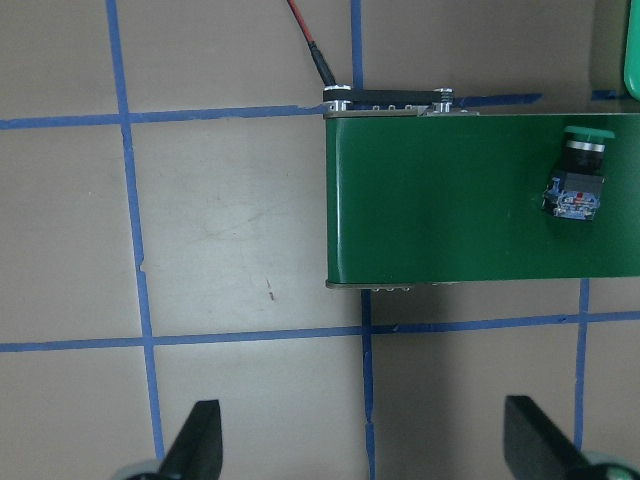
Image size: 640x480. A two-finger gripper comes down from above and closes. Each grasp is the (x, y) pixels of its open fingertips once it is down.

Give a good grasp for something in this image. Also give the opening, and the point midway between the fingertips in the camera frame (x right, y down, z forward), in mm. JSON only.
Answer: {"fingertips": [[530, 166], [615, 191]], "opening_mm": 83, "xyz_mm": [224, -56, 413]}

